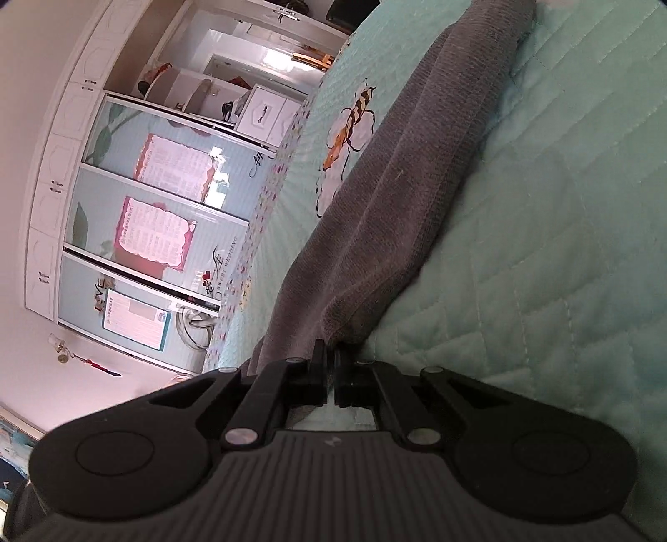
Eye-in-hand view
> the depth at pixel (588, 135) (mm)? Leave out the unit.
66
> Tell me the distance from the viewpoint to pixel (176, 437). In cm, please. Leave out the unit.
5.3
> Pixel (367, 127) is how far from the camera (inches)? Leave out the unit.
10.3
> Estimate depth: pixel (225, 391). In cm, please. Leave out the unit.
7.7
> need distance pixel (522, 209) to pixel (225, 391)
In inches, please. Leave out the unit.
4.2
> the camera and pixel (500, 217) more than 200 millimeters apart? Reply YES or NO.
NO.
